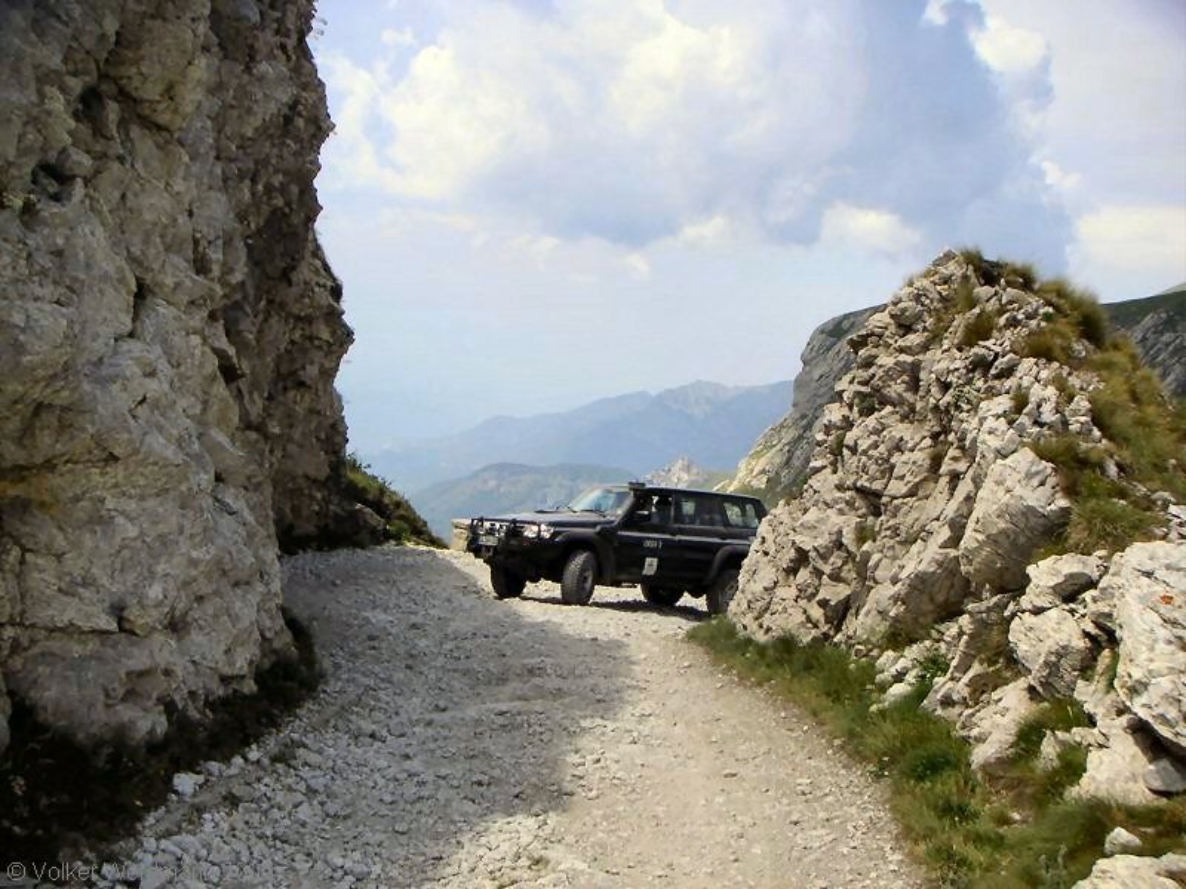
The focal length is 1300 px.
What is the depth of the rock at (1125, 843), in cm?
525.0
